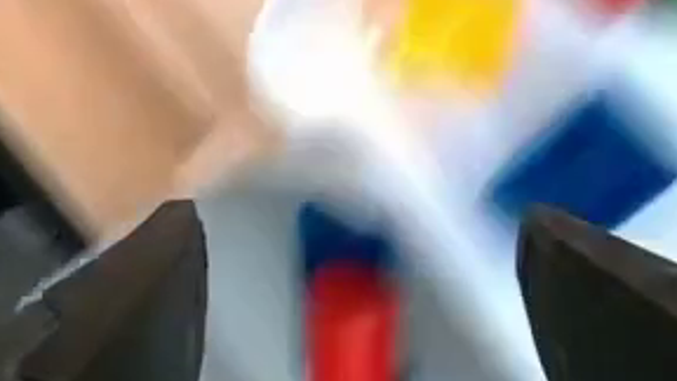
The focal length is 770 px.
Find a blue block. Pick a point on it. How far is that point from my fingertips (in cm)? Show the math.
Where the fingertips would meet: at (374, 236), depth ≈ 10.9 cm
Blue block: at (598, 168), depth ≈ 21.8 cm
Ahead = object depth − fingertip depth = 21.8 − 10.9 = 10.9 cm
Right of the fingertips ≈ 7.4 cm
Down from the fingertips ≈ -0.1 cm
Distance = √(ahead² + right² + down²) = √(10.9² + 7.4² + (-0.1)²) = 13.2 cm
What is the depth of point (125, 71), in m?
0.297
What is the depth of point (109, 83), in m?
0.301
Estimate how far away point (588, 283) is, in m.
0.086
